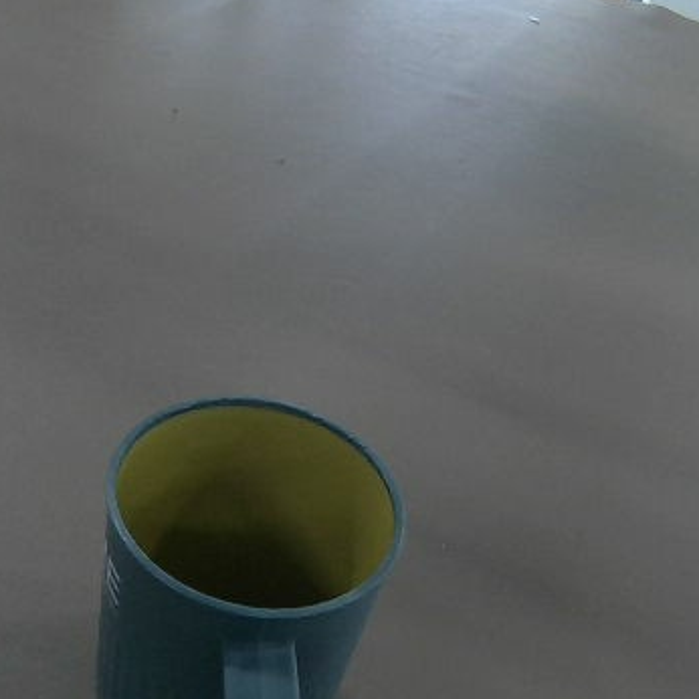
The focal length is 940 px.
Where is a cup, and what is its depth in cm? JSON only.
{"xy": [253, 520], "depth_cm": 26.3}
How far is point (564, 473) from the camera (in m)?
0.364
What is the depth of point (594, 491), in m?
0.358
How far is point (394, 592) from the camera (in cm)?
30.9
